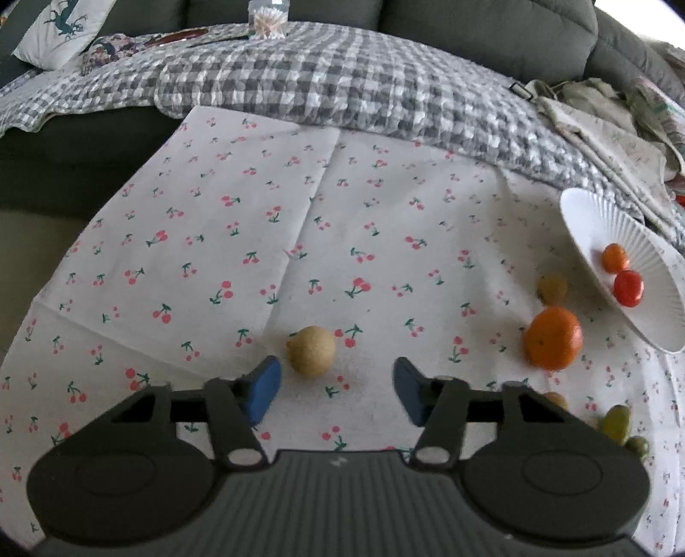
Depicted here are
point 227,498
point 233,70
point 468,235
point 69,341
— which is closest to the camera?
point 227,498

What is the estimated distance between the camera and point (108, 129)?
34.5cm

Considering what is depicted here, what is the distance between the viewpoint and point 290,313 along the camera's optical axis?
7.55 inches

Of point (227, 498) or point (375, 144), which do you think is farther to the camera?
point (375, 144)

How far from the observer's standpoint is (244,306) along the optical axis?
19.0 cm

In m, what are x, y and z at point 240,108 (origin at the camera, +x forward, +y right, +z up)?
(0.326, -0.116, 0.214)

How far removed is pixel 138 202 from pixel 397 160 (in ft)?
0.840

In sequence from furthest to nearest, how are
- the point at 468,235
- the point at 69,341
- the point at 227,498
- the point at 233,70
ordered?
the point at 233,70 → the point at 468,235 → the point at 69,341 → the point at 227,498

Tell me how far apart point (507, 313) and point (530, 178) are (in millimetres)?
227

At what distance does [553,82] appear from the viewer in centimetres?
55.4

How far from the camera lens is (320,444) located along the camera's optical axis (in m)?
0.148

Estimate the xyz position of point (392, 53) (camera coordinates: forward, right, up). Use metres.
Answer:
(0.406, 0.087, 0.375)

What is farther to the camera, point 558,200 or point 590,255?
point 558,200

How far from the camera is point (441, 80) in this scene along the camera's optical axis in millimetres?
337

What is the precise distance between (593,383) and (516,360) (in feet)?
0.274

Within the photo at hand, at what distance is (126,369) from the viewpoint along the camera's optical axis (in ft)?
0.504

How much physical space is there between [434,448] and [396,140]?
1.101 ft

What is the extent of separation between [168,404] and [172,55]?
51.4 cm

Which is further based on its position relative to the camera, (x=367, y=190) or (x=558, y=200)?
(x=558, y=200)

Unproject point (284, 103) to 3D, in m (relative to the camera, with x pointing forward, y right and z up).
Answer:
(0.321, -0.061, 0.211)

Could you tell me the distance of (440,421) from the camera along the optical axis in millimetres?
74

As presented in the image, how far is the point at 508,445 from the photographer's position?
0.057m

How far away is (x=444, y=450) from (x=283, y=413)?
11.2 centimetres
